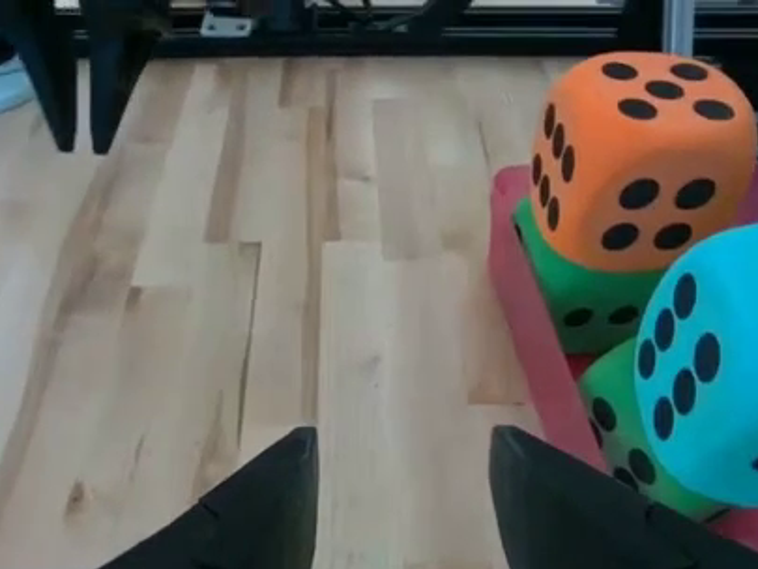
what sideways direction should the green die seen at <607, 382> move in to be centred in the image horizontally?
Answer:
left
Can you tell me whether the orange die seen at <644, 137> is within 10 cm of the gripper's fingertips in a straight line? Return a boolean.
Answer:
false
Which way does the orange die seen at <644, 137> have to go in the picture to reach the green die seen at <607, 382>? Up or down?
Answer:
down
